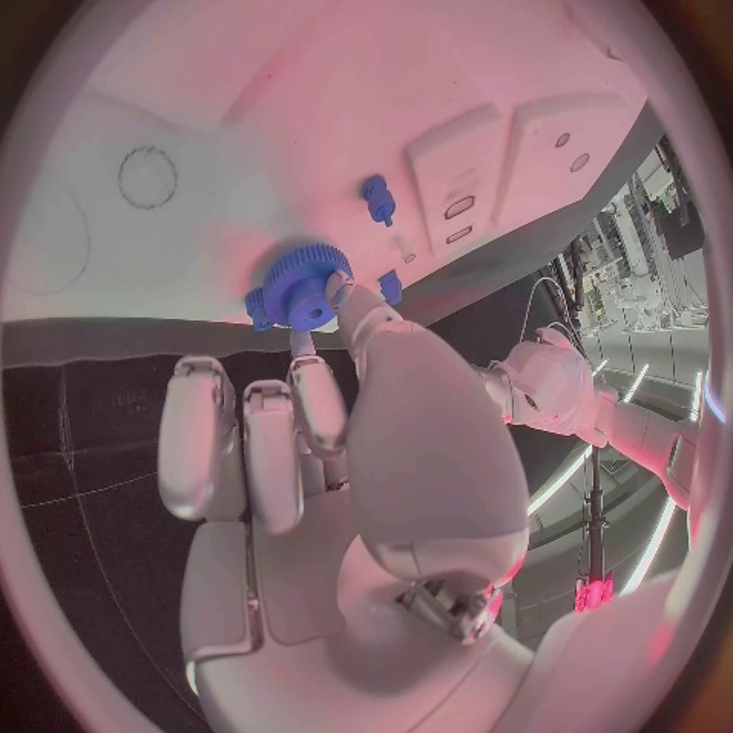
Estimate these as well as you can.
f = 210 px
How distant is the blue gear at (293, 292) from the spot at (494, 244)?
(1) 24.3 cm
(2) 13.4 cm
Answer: (1) 24.3 cm
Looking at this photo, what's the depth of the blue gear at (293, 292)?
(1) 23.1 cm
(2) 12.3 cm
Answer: (2) 12.3 cm
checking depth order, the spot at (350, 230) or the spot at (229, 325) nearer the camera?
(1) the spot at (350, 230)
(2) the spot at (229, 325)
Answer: (1) the spot at (350, 230)
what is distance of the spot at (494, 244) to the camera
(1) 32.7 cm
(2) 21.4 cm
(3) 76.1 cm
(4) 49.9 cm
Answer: (2) 21.4 cm
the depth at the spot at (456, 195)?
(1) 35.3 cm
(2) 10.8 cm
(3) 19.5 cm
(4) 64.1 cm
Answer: (2) 10.8 cm
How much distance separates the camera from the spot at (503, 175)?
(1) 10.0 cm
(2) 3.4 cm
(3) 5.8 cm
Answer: (1) 10.0 cm
